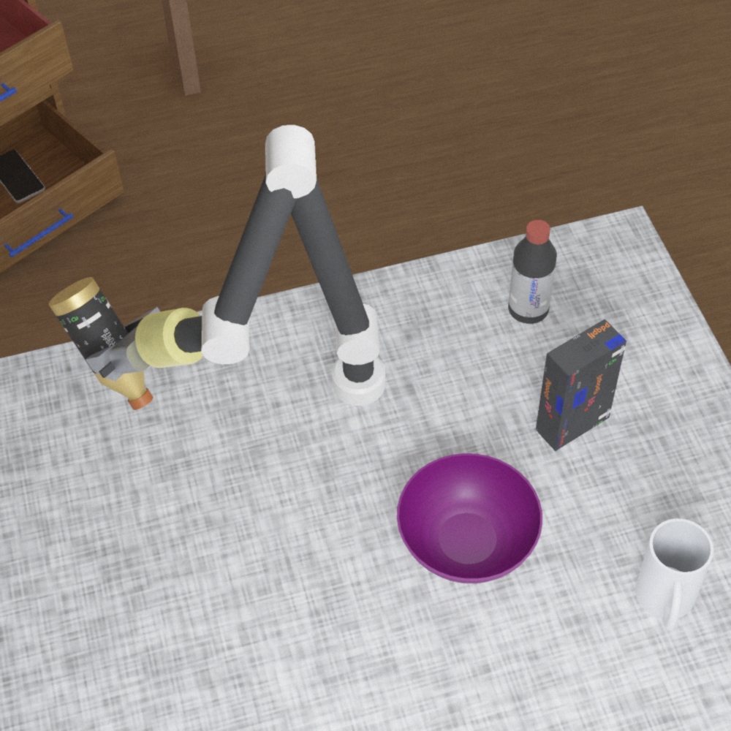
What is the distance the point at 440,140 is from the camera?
324.4cm

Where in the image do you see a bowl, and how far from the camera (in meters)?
(469,517), 1.690 meters

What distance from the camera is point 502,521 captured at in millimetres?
1682

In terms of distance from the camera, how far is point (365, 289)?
1907 mm

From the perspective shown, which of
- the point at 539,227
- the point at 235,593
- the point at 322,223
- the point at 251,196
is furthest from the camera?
the point at 251,196

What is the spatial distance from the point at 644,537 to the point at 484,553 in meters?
0.196

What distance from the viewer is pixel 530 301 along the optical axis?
1.827 metres

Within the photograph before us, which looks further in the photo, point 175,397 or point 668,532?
point 175,397

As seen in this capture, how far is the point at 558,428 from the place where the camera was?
5.597 ft

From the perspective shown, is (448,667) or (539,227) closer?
(448,667)

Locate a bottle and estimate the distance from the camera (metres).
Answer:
(532, 275), 1.783 metres

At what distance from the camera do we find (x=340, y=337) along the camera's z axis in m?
1.700

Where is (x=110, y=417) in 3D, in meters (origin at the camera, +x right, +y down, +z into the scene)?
(-0.331, 0.068, 1.791)

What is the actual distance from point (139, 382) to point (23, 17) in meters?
1.515

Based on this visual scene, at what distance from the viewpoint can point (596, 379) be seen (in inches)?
65.54

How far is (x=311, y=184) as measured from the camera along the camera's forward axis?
145.7 cm

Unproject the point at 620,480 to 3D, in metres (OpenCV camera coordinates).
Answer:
(0.318, 0.144, 1.721)

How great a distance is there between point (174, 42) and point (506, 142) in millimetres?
820

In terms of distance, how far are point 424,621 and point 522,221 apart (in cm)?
162.7
